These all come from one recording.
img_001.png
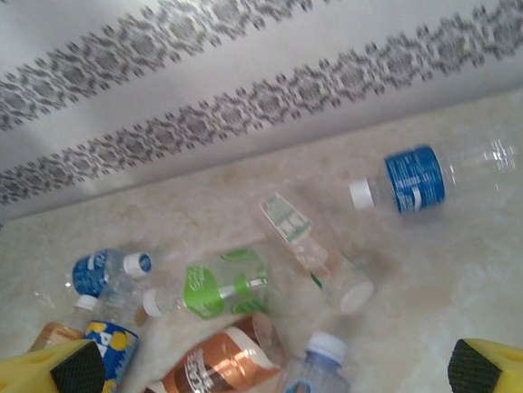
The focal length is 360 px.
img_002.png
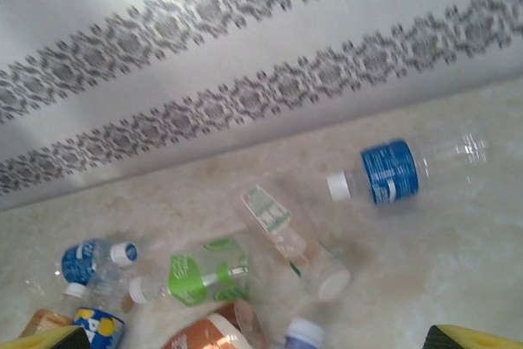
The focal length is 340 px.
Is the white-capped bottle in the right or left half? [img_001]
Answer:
Right
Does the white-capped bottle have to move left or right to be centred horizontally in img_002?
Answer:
Left
